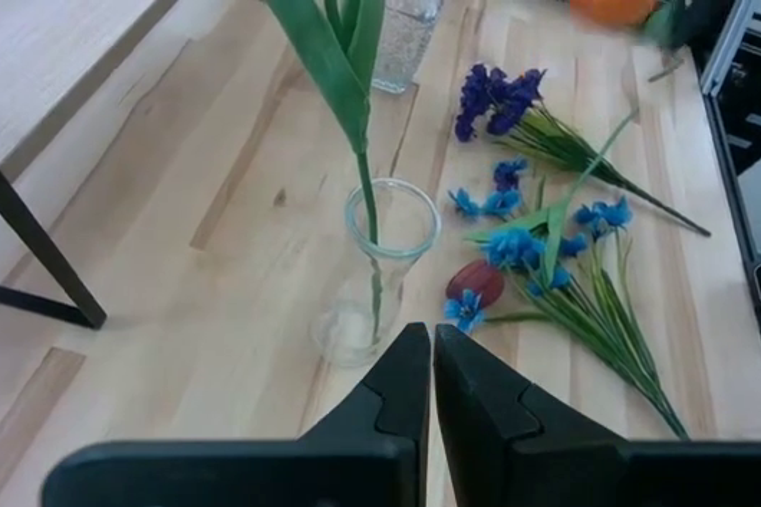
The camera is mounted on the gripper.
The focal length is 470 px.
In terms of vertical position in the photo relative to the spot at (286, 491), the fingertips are further up.
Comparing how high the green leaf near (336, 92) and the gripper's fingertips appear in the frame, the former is higher.
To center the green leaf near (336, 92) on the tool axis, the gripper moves 29 mm to the left and 56 mm up.
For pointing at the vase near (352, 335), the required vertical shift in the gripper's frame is down.
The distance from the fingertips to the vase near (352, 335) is 216 mm.
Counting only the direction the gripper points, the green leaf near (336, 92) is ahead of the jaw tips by 77 mm.
